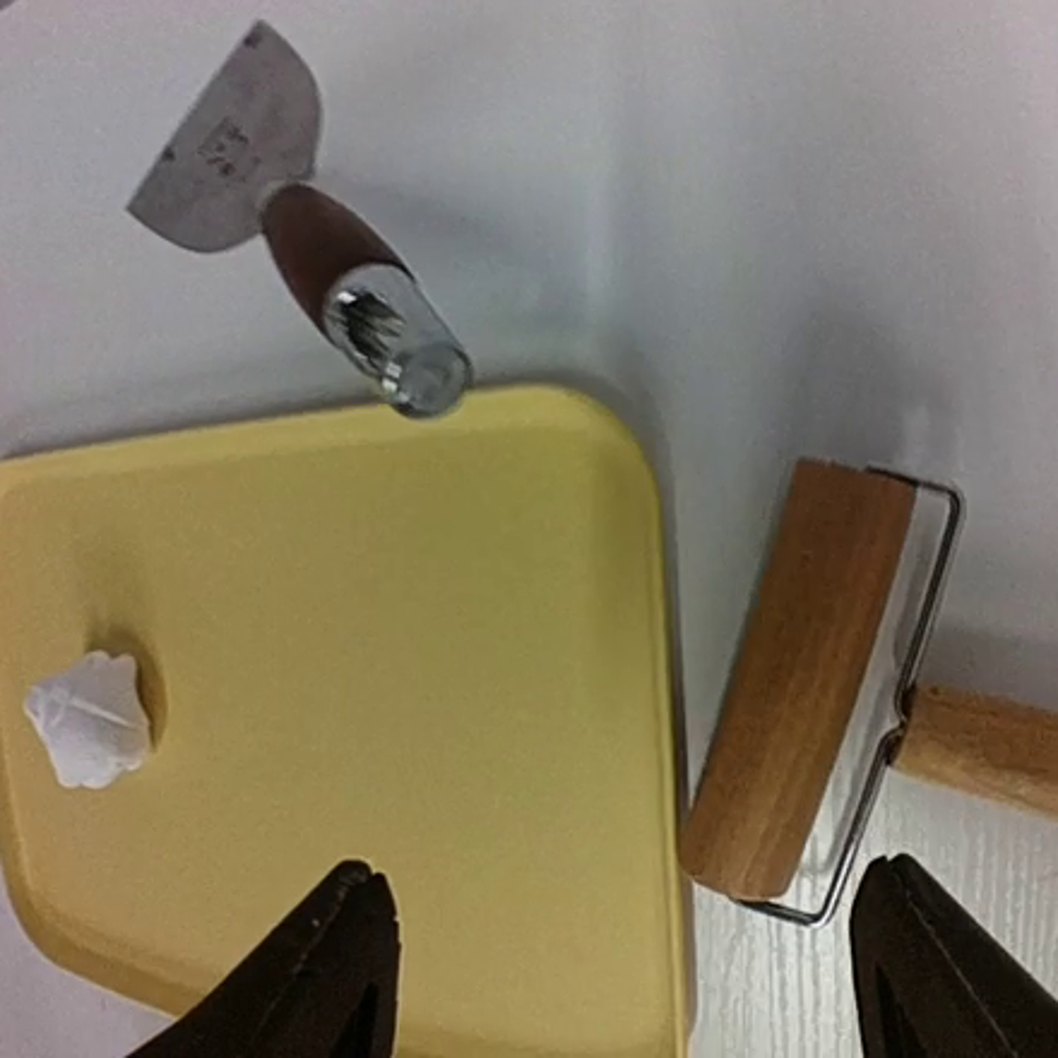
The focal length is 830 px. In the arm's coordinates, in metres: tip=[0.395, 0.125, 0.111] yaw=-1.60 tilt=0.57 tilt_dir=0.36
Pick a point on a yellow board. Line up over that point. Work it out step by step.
Yellow board: pixel (390, 623)
Where the gripper would land: (739, 728)
Offset right in the image ≈ -0.105 m
Offset up in the image ≈ 0.019 m
Image right, in the arm's axes = (cos(yaw), sin(yaw)) = (cos(-1.60), sin(-1.60)) = (-0.029, -1.000)
Image up, in the arm's axes = (-sin(yaw), cos(yaw)) = (1.000, -0.029)
Move = offset right × image right + offset up × image up = -0.105 × (-0.029, -1.000) + 0.019 × (1.000, -0.029) = (0.022, 0.104) m
Goal = tip + move = (0.395, 0.125) + (0.022, 0.104) = (0.417, 0.229) m
Distance to move = √(0.022² + 0.104²) = 0.106 m
Lined up already (within 0.02 m)? 0.106 ≥ 0.02, so no
